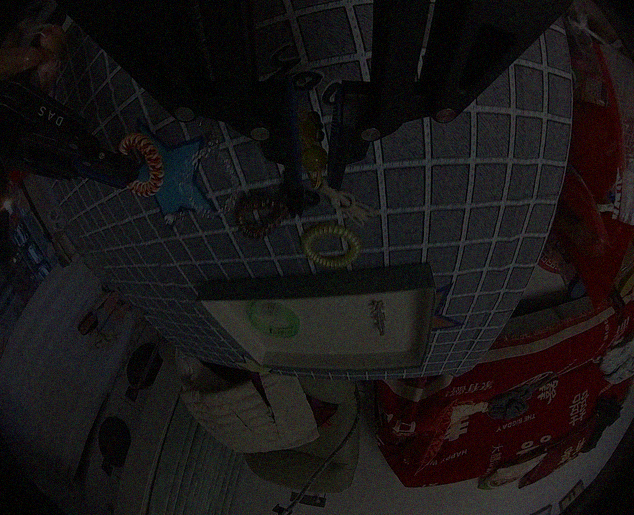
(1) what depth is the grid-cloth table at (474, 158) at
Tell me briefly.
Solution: Its depth is about 15.6 centimeters.
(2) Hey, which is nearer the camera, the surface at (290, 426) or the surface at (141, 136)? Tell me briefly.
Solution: The closer one is the surface at (141, 136).
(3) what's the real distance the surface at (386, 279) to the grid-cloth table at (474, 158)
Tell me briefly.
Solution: I get 14.1 centimeters.
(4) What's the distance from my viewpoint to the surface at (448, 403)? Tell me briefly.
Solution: Its depth is about 80.6 centimeters.
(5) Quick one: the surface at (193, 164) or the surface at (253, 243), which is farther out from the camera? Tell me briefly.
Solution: The surface at (253, 243) is further away.
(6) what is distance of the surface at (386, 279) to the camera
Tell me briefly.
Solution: Estimated at 23.2 centimeters.
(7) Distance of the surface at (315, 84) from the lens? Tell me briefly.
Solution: The camera is 14.6 centimeters from the surface at (315, 84).
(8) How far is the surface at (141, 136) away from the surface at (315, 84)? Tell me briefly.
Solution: That's roughly 13.2 centimeters.
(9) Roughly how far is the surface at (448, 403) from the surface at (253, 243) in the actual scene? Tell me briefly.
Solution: Roughly 112.8 centimeters in a straight line.
